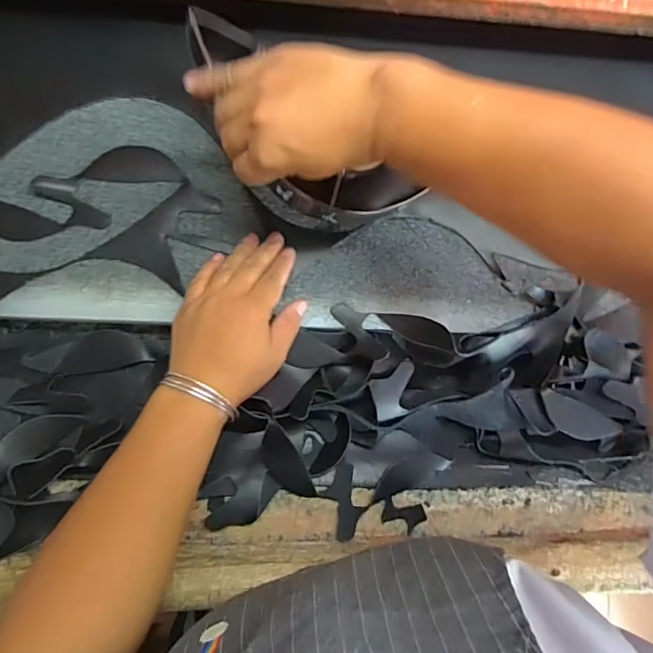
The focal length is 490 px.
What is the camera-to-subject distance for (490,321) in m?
0.453

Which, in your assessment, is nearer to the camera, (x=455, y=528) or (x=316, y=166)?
(x=316, y=166)

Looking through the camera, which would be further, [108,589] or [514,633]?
[108,589]

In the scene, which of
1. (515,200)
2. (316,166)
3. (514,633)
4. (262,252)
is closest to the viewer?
(514,633)

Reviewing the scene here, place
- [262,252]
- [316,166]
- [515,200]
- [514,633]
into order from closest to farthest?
[514,633] < [515,200] < [316,166] < [262,252]

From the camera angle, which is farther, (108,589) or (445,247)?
(445,247)

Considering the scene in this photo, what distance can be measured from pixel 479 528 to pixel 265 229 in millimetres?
341

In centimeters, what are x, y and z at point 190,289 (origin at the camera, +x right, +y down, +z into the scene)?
(-11.5, -3.1, 41.2)

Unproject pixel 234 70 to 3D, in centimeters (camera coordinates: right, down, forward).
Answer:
(-6.0, -16.8, 32.0)

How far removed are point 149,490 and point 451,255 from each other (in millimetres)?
323

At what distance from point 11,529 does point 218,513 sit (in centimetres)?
16.8

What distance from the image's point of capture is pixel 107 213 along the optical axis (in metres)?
0.433

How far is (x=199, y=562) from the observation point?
40.4 centimetres

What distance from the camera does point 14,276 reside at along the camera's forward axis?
1.368ft

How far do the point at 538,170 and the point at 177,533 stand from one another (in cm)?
33.5

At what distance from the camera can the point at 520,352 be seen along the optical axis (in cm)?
46.4

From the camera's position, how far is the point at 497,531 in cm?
45.6

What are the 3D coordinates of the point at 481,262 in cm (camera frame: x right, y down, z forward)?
(14.7, -6.0, 46.1)

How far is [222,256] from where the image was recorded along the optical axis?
43.0cm

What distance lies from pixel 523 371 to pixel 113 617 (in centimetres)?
38.9

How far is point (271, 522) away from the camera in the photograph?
1.444 ft

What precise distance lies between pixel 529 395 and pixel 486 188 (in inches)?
9.08

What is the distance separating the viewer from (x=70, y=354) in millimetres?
451
